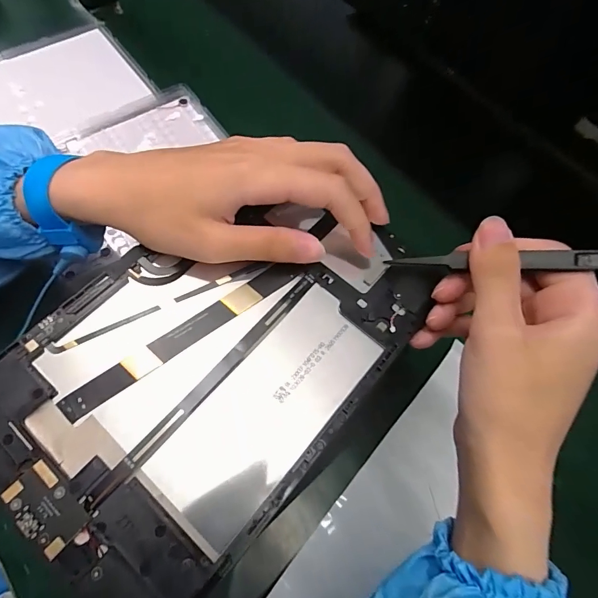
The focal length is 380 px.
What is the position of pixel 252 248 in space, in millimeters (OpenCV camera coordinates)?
(-27, -27, 205)

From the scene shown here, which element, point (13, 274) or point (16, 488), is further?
point (13, 274)

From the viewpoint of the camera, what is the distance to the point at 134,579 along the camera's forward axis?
14.8 centimetres

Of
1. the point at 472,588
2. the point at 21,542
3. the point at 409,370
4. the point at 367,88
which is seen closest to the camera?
the point at 472,588

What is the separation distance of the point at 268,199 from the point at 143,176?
69mm

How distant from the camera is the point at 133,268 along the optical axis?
0.685 feet

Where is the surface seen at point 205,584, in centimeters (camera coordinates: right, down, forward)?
(-4.0, 12.0, 15.3)

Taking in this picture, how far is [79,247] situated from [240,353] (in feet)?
0.442

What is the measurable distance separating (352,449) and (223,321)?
0.182 m

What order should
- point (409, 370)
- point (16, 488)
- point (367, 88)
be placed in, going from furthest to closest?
point (367, 88) > point (409, 370) > point (16, 488)

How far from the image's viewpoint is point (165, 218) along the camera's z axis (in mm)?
197

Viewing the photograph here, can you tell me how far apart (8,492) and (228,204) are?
0.548ft

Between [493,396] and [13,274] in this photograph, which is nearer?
[493,396]

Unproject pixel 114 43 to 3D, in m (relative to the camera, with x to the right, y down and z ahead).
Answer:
(-0.233, -0.319, 0.461)

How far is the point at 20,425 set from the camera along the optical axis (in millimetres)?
166

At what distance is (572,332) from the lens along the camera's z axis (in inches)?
7.21

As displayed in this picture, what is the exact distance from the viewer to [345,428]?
0.331 meters

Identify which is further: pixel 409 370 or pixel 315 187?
pixel 409 370

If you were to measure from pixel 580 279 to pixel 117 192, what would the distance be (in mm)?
239

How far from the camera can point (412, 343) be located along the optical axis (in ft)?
0.742

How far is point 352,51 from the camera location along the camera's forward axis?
2.023 feet

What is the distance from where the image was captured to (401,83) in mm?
624

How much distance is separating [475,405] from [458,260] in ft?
0.248
